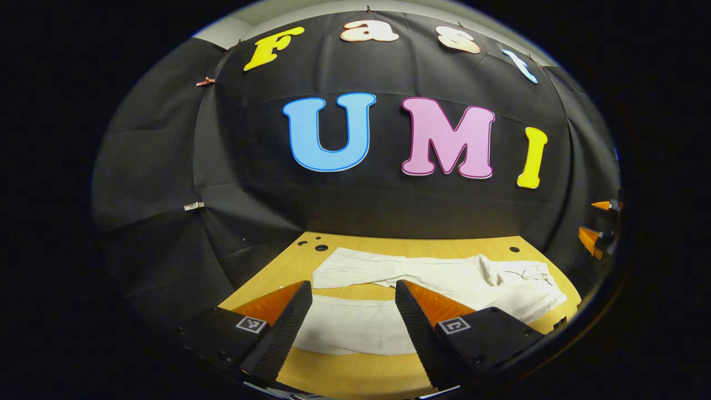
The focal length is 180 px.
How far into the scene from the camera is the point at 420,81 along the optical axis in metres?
0.430

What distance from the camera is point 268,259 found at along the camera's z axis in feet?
2.639

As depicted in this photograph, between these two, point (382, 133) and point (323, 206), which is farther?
point (323, 206)

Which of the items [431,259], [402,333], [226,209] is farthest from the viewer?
[226,209]

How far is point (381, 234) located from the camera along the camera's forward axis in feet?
2.382

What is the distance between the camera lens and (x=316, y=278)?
0.491 m

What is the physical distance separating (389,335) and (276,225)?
707 millimetres

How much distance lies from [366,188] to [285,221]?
429mm

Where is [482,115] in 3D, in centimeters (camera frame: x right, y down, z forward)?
(43.9, -34.7, 42.2)

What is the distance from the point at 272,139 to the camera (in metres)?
0.604

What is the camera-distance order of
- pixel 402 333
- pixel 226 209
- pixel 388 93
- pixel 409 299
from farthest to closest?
pixel 226 209 > pixel 388 93 > pixel 402 333 > pixel 409 299

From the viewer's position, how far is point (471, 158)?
0.499m

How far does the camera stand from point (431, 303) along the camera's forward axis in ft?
0.328

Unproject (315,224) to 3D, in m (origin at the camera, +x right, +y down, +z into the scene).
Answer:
(-0.174, 0.102, 0.765)

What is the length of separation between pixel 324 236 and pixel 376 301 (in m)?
0.459

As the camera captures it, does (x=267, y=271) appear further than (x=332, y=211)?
No

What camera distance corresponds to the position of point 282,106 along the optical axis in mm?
544

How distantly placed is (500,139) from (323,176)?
688 mm

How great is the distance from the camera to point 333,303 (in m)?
0.385

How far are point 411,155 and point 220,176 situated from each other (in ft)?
2.687

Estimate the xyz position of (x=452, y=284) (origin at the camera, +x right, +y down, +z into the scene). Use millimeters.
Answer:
(281, 263, 410)

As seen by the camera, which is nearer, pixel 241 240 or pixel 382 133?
pixel 382 133

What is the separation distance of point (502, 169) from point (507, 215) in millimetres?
241
